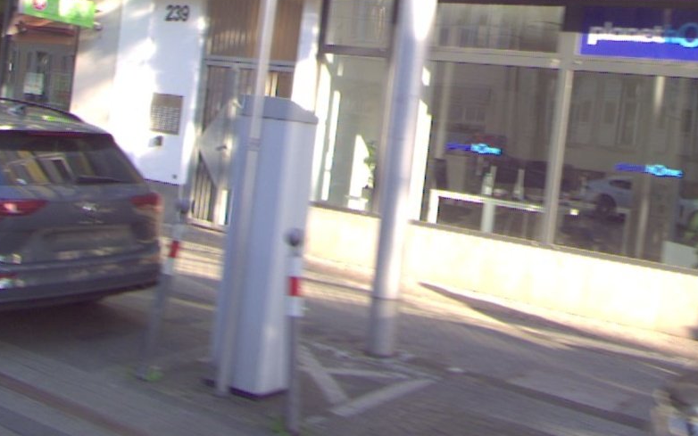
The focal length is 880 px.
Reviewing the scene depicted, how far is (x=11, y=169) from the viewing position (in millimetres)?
5548

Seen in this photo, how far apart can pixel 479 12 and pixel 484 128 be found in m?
3.85

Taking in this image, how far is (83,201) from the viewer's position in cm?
576

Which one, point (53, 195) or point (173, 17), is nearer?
point (53, 195)

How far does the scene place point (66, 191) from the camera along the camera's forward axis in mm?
5664

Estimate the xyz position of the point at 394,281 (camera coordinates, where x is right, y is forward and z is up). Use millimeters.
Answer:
(329, 6279, -430)

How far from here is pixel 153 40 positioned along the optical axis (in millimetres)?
11968

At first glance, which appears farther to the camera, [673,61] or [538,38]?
[538,38]

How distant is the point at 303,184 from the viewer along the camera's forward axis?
5.16 m

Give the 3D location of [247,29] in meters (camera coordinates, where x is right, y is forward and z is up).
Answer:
(-1.39, 12.19, 2.51)

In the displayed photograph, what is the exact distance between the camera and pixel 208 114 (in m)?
12.6

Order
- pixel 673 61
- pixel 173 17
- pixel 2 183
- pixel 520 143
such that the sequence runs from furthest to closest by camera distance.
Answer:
pixel 520 143 > pixel 173 17 > pixel 673 61 > pixel 2 183

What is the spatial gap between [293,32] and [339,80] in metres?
2.44

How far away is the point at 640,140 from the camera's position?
1399cm

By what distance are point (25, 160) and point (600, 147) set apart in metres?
10.8

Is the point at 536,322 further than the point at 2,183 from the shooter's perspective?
Yes

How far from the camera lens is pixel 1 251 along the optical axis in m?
5.45

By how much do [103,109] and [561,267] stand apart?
22.8 ft

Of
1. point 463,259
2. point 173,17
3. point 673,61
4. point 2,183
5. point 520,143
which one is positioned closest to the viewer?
point 2,183

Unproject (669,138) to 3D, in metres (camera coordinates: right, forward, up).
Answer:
(5.15, 13.73, 1.22)

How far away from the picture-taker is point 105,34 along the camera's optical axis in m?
12.4

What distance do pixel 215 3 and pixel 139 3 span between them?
1.14 m

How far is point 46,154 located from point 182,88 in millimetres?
5865
